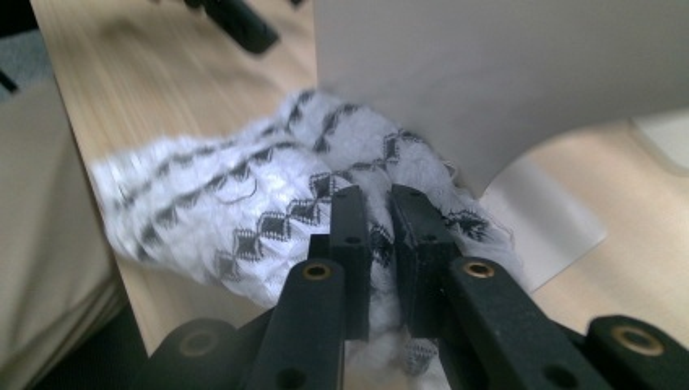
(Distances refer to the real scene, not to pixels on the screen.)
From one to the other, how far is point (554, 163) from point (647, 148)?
6.1 cm

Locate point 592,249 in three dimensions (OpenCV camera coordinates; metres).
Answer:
(0.118, 0.026, 0.167)

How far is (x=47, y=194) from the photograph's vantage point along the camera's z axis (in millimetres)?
260

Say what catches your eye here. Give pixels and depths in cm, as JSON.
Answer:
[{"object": "cloth", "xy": [268, 202], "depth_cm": 11.0}]

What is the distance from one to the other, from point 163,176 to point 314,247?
9.4 cm

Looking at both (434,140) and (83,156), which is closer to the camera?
(434,140)

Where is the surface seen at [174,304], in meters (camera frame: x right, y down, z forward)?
(-0.070, 0.046, 0.146)

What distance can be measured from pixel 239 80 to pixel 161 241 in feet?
0.463

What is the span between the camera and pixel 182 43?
0.834 feet

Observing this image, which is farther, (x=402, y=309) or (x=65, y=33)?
(x=65, y=33)

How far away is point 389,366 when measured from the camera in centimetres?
8.9

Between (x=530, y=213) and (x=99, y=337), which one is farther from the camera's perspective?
(x=99, y=337)

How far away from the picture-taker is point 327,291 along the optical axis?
0.063 meters

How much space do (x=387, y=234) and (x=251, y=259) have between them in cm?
3.9

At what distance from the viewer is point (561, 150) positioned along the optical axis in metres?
0.202

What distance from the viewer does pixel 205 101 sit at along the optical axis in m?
0.219

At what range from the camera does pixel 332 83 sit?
0.538 ft

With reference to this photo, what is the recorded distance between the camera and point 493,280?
0.066 meters
